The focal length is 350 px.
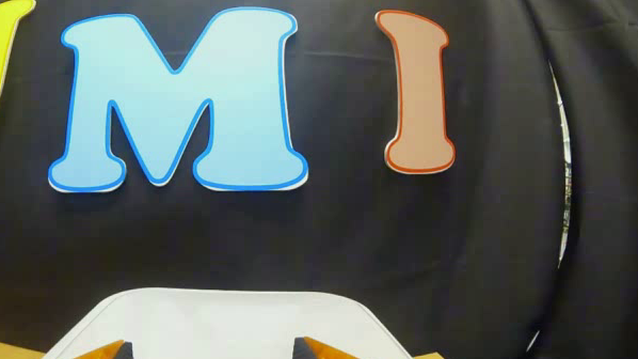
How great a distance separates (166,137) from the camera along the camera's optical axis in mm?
388

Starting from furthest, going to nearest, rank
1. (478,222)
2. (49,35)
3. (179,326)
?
(478,222) → (49,35) → (179,326)

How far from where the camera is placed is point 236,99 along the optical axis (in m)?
0.413

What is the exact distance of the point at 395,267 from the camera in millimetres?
543

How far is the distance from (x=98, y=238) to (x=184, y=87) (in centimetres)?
26.2

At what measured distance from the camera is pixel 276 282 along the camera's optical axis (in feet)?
1.515

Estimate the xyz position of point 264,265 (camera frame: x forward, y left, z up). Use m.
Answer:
(0.451, 0.073, -0.135)

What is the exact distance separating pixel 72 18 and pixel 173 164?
326 millimetres

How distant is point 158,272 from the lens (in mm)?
408

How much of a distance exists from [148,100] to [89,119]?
88 mm

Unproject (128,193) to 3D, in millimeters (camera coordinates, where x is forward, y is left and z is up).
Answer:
(385, 242, -19)

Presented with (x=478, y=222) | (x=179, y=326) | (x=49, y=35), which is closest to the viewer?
(x=179, y=326)

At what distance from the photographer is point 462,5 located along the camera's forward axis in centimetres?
56.4

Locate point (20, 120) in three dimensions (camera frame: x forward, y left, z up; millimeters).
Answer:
(341, 414, 112)

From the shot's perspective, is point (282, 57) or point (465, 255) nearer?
point (282, 57)

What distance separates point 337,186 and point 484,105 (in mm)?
355

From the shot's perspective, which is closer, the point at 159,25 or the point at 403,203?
the point at 159,25

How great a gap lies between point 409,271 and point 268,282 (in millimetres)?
250

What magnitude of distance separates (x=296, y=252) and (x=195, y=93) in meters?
0.279

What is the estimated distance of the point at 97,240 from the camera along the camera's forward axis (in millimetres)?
381

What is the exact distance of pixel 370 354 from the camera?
17.2 centimetres

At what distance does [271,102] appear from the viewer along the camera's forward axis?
0.427 metres

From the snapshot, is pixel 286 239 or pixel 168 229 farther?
pixel 286 239
